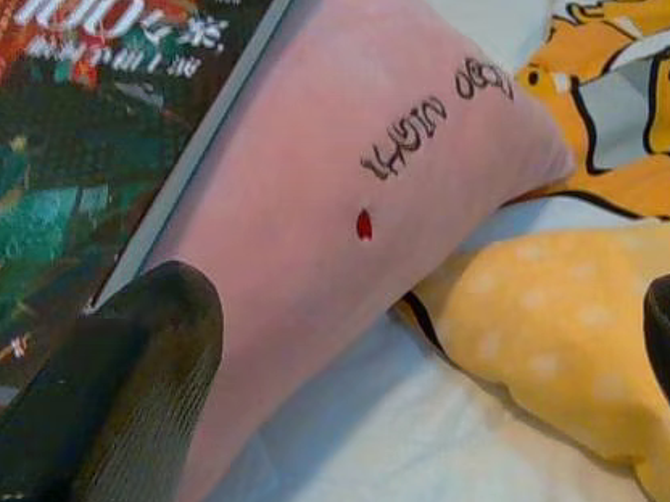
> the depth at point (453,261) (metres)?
About 0.287 m.
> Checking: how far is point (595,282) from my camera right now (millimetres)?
About 250 mm.
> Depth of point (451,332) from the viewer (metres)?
About 0.272 m.
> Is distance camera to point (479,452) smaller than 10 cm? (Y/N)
N.
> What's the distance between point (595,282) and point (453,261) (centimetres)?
About 6.2 cm.
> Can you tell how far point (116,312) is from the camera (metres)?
About 0.081 m.
